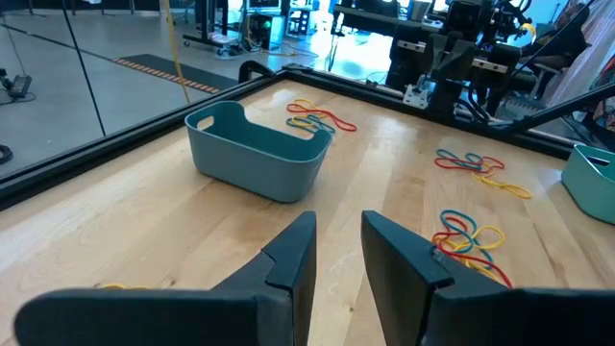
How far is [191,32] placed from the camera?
4.698m

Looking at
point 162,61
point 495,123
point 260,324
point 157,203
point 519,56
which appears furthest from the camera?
point 162,61

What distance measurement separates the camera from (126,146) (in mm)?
370

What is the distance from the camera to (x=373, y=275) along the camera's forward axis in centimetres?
9.4

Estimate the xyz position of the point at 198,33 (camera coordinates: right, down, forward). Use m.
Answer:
(-1.692, -2.172, 4.694)

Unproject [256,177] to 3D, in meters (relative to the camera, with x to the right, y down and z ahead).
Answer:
(-0.056, 0.001, 0.325)

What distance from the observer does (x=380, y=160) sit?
1.542ft

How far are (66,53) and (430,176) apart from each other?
13.228ft

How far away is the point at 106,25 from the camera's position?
439.8 centimetres

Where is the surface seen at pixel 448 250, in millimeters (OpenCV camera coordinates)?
(144, 77, 324)

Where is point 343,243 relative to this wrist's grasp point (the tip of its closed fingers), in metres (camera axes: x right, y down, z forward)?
(0.023, 0.047, 0.194)

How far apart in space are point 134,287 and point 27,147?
84.53 inches

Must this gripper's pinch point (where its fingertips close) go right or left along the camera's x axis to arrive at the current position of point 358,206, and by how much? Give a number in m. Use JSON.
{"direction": "right", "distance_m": 0.047}

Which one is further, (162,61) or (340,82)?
(162,61)

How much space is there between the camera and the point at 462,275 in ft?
0.207

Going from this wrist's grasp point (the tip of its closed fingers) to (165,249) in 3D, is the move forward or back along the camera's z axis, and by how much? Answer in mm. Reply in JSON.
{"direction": "forward", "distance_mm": 150}

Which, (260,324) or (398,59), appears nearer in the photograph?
(260,324)

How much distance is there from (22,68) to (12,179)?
10.643ft

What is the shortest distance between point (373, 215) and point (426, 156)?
454mm

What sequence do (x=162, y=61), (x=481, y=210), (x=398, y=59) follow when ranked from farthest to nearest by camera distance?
1. (x=162, y=61)
2. (x=398, y=59)
3. (x=481, y=210)

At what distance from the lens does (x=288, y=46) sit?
506.0 centimetres

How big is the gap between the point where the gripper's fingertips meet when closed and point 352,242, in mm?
206

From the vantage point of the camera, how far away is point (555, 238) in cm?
37.8

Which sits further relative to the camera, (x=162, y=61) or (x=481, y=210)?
(x=162, y=61)

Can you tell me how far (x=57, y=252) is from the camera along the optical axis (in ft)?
0.782

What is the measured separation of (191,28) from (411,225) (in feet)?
18.053

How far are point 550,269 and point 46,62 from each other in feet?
12.710
